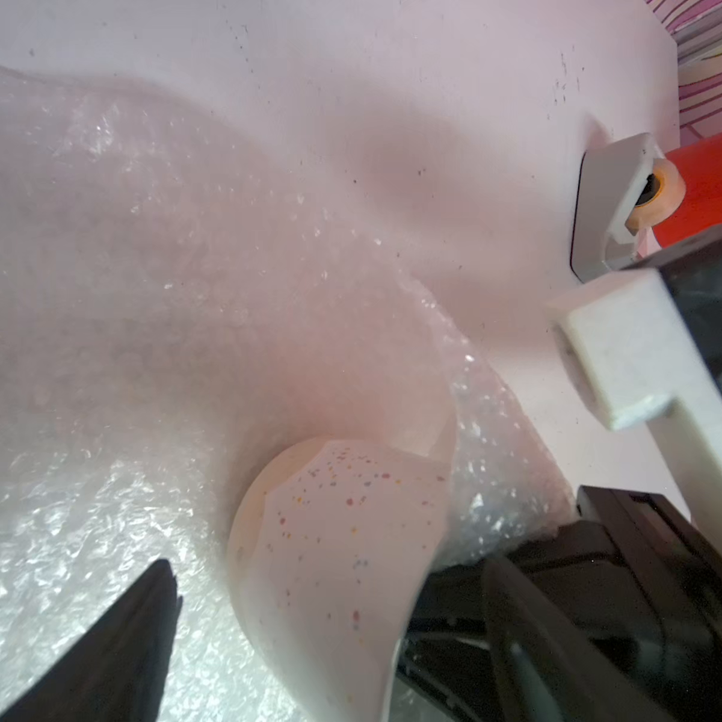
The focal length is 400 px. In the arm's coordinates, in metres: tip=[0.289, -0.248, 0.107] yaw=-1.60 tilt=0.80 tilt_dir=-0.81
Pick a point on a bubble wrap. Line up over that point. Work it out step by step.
Bubble wrap: pixel (62, 309)
Spot straight below the gripper: (201, 498)
Gap right in the picture ≈ -0.051 m
Gap up in the picture ≈ 0.069 m
Picture right, in the arm's axes = (cos(yaw), sin(yaw)) = (cos(-1.60), sin(-1.60)) = (-0.029, -1.000)
Picture up, in the arm's axes = (-sin(yaw), cos(yaw)) = (1.000, -0.029)
Move = gap right * picture right + gap up * picture up = -0.051 * (-0.029, -1.000) + 0.069 * (1.000, -0.029) = (0.070, 0.049) m
Target = tip + move = (0.289, -0.248) + (0.070, 0.049) = (0.359, -0.199) m
Length of the move = sqrt(0.070^2 + 0.049^2) = 0.085 m
Lined up before the move (within 0.02 m)? 0.085 >= 0.02, so no
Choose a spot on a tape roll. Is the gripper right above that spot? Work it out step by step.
Tape roll: pixel (664, 191)
Spot straight below the gripper: (201, 498)
Gap right in the picture ≈ 0.353 m
Gap up in the picture ≈ 0.187 m
Picture right, in the arm's axes = (cos(yaw), sin(yaw)) = (cos(-1.60), sin(-1.60)) = (-0.029, -1.000)
Picture up, in the arm's axes = (-sin(yaw), cos(yaw)) = (1.000, -0.029)
Move = gap right * picture right + gap up * picture up = 0.353 * (-0.029, -1.000) + 0.187 * (1.000, -0.029) = (0.177, -0.358) m
Target = tip + move = (0.289, -0.248) + (0.177, -0.358) = (0.466, -0.606) m
Length of the move = sqrt(0.177^2 + (-0.358)^2) = 0.399 m
Lined up (within 0.02 m)? 0.399 >= 0.02, so no
